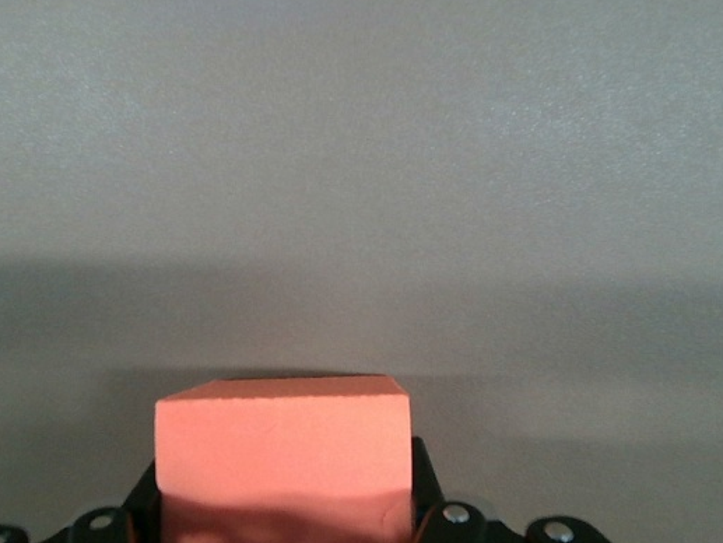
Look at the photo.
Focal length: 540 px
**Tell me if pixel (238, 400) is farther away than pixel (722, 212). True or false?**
false

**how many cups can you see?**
none

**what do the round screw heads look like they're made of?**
they look like they're made of metal.

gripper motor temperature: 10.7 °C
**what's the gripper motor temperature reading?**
10.7 °C

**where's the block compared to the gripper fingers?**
the block is between the black gripper fingers.

